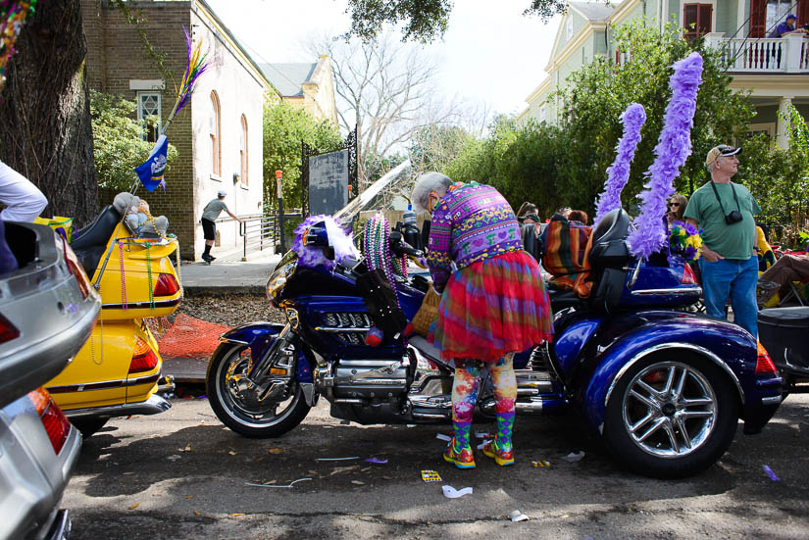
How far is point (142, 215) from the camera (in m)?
3.871
